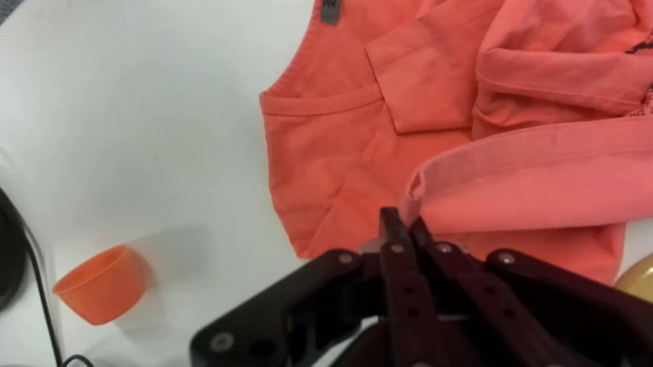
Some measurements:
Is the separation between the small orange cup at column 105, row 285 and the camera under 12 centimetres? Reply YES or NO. NO
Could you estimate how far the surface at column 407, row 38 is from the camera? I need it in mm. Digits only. 264
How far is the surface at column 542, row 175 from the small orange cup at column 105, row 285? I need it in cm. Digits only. 30.7
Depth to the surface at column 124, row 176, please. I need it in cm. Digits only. 31.4
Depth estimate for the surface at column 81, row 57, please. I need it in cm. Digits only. 29.7
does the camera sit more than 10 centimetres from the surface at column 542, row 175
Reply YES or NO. YES
